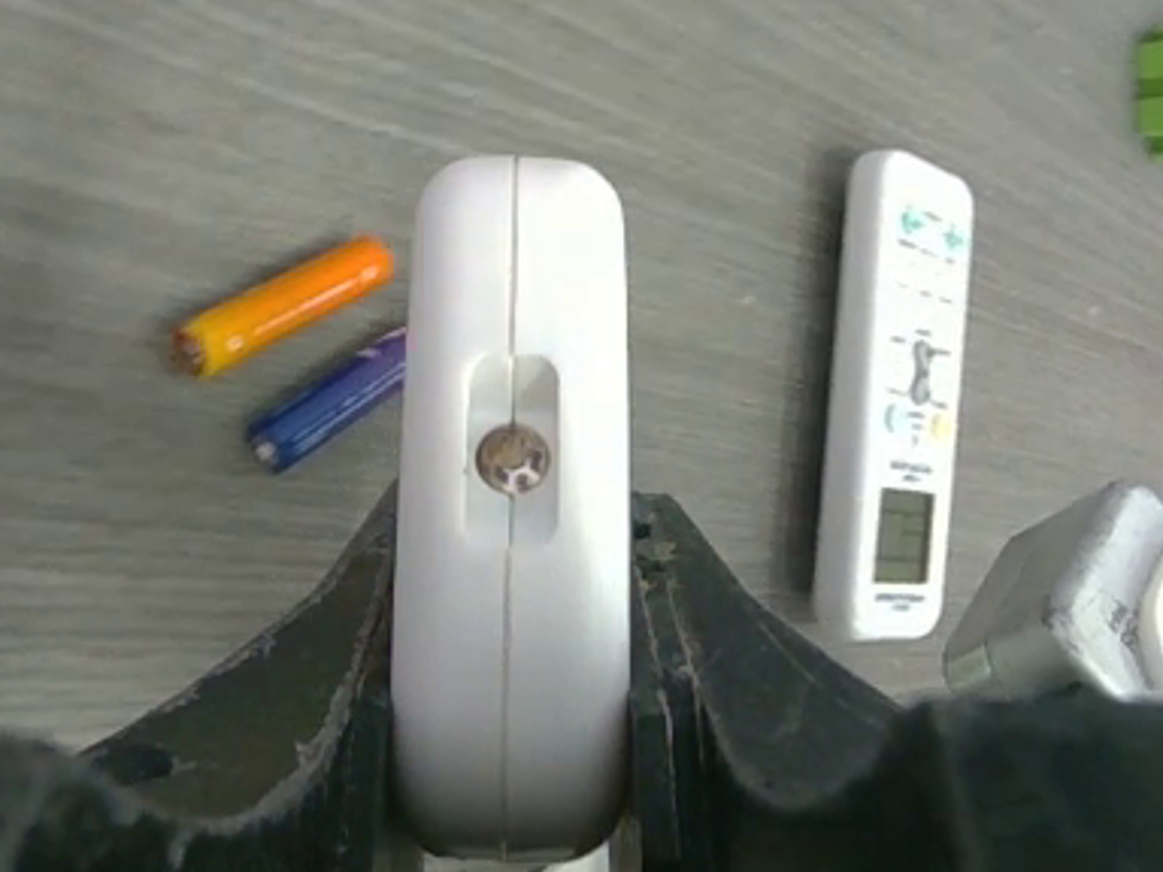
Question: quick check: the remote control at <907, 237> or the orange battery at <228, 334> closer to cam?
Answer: The orange battery

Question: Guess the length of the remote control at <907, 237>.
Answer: Approximately 13 cm

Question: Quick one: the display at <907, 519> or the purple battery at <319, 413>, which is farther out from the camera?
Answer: The display

